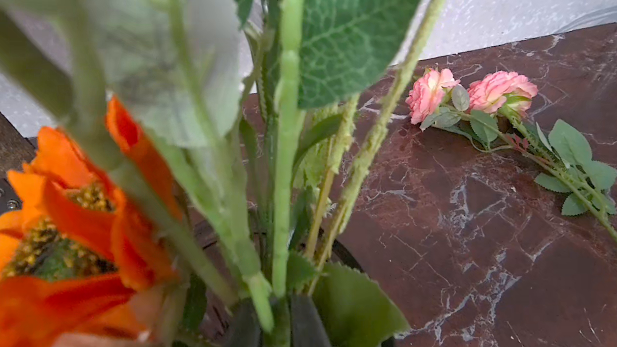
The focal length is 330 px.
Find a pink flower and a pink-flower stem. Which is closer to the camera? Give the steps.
Pink flower: at (430, 90), depth ≈ 40.8 cm
Pink-flower stem: at (583, 190), depth ≈ 34.2 cm
Depths: 34.2 < 40.8
Closer: pink-flower stem
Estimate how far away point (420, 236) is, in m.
0.346
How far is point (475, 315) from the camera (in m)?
0.293
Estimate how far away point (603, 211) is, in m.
0.324
